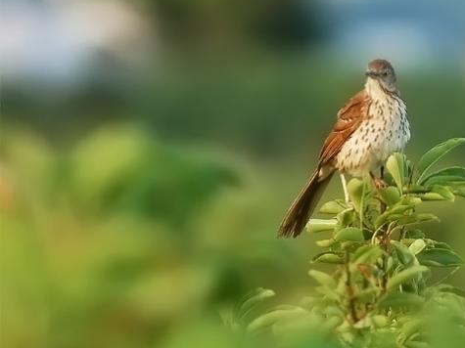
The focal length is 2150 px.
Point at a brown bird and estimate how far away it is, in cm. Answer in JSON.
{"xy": [354, 142], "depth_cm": 255.0}
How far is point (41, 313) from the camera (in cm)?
121.4
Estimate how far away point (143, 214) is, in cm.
123.4
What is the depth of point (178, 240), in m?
1.233
